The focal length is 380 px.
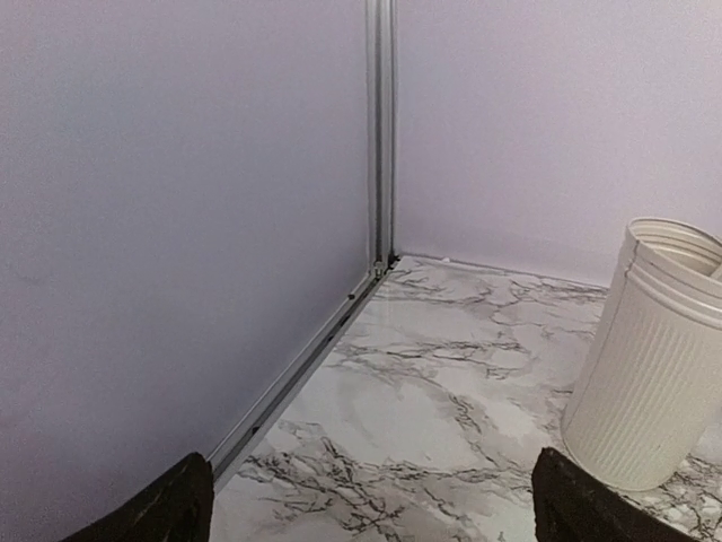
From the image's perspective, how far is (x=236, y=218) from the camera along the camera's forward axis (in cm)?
27.8

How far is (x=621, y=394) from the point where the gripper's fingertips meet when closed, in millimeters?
170

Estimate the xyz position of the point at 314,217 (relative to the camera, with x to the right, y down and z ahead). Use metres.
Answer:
(-0.056, -0.063, 0.392)

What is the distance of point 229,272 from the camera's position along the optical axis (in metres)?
0.280

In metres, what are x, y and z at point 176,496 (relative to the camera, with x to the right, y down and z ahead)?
(-0.046, 0.052, 0.073)

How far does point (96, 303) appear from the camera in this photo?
17.4 centimetres

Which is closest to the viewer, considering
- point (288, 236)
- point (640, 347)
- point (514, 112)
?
point (640, 347)

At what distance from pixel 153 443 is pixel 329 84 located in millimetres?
371

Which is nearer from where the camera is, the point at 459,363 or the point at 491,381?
the point at 491,381

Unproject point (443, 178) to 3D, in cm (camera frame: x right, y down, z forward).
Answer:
(10.3, -13.4, 49.8)

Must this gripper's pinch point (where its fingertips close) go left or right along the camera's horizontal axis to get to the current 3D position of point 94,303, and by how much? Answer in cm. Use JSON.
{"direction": "left", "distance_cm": 15.2}

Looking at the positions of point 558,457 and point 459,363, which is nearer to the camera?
point 558,457

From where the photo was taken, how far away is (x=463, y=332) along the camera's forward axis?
1.183 feet

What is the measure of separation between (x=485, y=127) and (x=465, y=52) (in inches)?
3.96

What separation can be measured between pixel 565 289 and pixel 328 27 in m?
0.409

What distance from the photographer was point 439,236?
1.763ft

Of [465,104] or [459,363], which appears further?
[465,104]

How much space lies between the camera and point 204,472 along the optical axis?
8.9 cm

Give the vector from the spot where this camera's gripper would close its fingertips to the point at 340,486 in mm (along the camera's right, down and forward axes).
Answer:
(-18, 78, 123)

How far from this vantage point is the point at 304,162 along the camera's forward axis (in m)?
0.356

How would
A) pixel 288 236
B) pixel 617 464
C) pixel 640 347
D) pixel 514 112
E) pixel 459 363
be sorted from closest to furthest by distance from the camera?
pixel 640 347, pixel 617 464, pixel 459 363, pixel 288 236, pixel 514 112

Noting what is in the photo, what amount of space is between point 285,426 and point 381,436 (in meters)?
0.070

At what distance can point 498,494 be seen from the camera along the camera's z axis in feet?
0.670

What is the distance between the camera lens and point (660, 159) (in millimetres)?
366

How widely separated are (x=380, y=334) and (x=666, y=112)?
438mm

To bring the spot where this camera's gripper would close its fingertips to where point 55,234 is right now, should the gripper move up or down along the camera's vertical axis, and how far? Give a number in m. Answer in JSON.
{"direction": "up", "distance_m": 0.075}

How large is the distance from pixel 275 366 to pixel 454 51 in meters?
0.427
